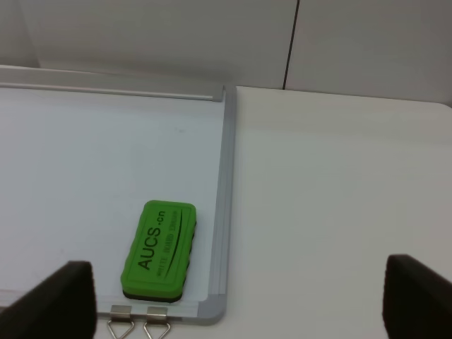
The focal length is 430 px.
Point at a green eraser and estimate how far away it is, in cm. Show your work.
Position in the image: (159, 248)
Edges: (131, 245), (189, 257)
Size in pixels = sqrt((189 - 131)**2 + (257 - 245)**2) = 59 px
True size ~ 5.9 cm
Depth = focal length * true size / size in pixels = 430 * 5.9 / 59 = 43.0 cm
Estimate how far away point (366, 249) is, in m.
0.479
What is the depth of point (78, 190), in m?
0.511
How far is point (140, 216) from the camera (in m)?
0.457
